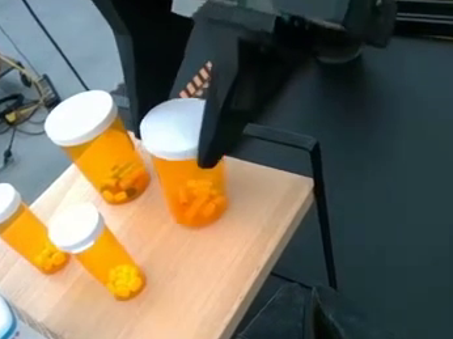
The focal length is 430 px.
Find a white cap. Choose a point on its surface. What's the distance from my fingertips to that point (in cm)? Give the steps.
Where the fingertips would meet: pixel (303, 307), depth ~ 11.0 cm
White cap: pixel (81, 117), depth ~ 26.1 cm
Ahead = object depth - fingertip depth = 26.1 - 11.0 = 15.1 cm
Right of the fingertips ~ -12.3 cm
Down from the fingertips ~ -9.1 cm
Total distance = sqrt(ahead**2 + right**2 + down**2) = sqrt(15.1**2 + (-12.3)**2 + (-9.1)**2) = 21.5 cm
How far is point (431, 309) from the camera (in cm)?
36.4
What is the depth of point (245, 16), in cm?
17.0
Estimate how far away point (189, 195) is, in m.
0.254
